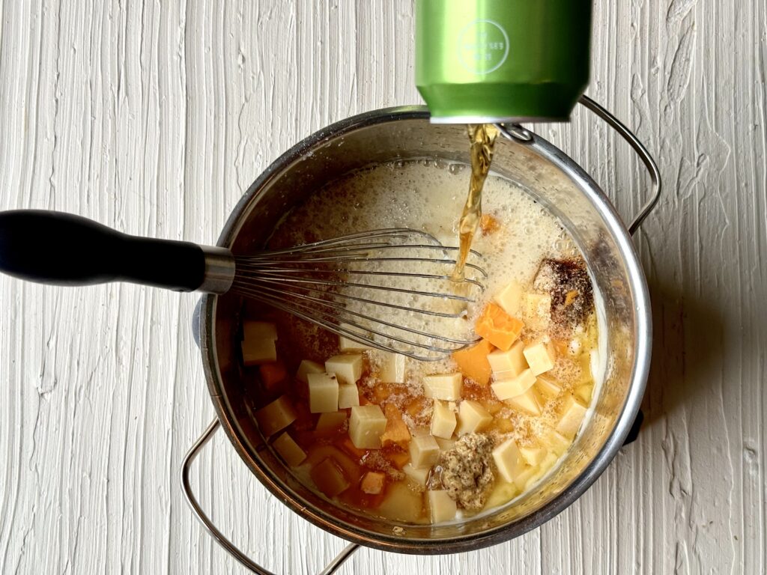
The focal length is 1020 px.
[request] What does the can bottom at x=501, y=102 measure lengthwise?
Options: 2 cm | 6 cm | 1 cm | 3 cm
[reply] 6 cm
[request] Hey, how wide's the metal wire whisk at x=371, y=290?
Options: 6 cm | 4 cm | 10 cm
[reply] 6 cm
[request] Compute the depth of the metal wire whisk at x=371, y=290 in camera coordinates.
Options: 34 cm | 55 cm
[reply] 55 cm
[request] Wider than 3 cm? I mean the white cheese cube at x=366, y=426.
Options: No | Yes
[reply] No
